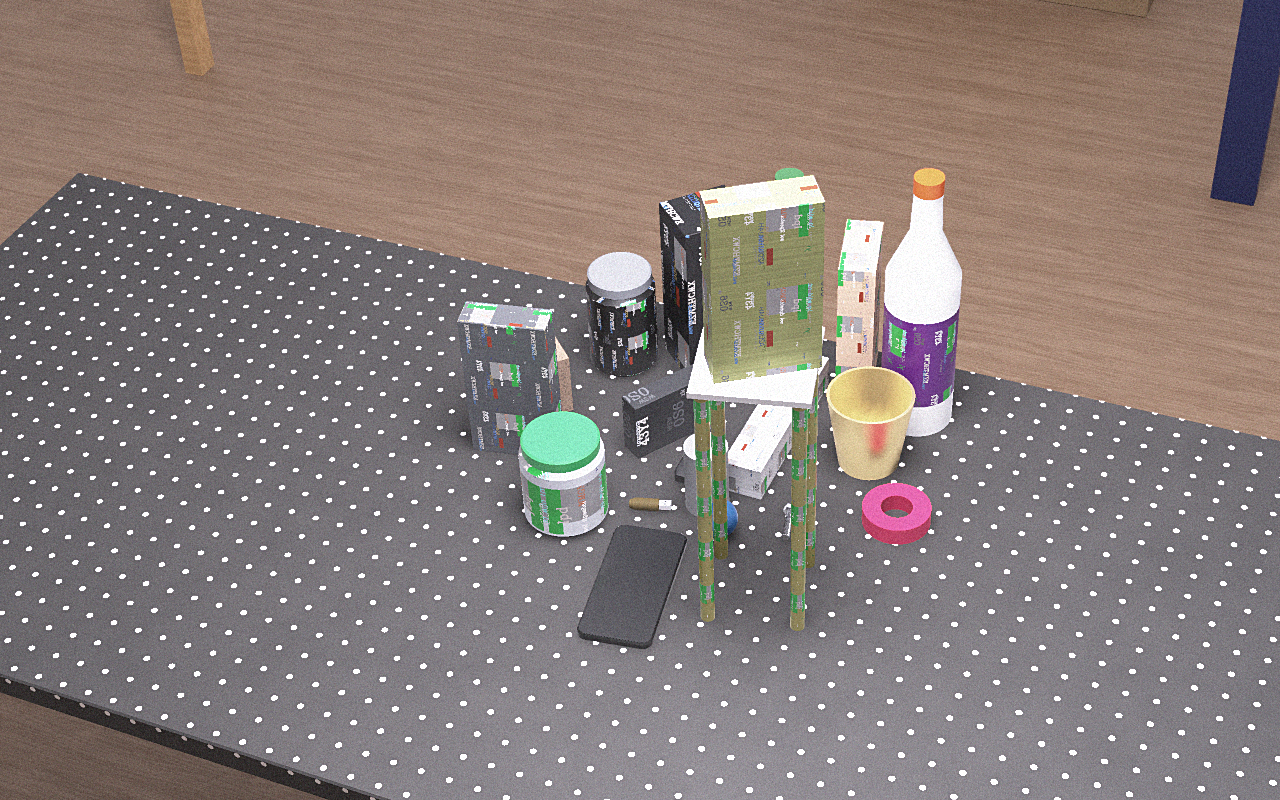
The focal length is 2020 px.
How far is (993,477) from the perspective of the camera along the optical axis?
2.064 meters

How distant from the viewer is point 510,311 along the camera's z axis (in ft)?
6.645

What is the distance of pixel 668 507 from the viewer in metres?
2.041

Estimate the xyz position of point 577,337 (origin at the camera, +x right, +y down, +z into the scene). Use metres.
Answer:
(-0.070, -0.070, 2.266)

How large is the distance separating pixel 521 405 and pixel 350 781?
0.452 metres

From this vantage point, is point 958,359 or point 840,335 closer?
point 840,335

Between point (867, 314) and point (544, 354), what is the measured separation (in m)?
0.336

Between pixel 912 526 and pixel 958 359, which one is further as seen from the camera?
pixel 958 359

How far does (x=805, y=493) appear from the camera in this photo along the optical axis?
5.915 ft

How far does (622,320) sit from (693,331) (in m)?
0.077

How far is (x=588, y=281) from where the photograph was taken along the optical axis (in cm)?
215.3

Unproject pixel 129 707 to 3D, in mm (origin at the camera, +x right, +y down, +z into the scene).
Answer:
(-474, 286, 1879)

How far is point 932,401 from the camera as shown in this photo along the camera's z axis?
82.18 inches

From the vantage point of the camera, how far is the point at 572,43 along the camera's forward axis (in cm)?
422.4

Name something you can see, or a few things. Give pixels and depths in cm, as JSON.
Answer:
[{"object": "jar", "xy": [563, 474], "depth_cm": 196.8}]

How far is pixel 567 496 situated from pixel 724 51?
235.1 cm

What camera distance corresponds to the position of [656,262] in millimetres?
3633

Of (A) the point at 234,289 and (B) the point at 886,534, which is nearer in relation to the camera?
(B) the point at 886,534
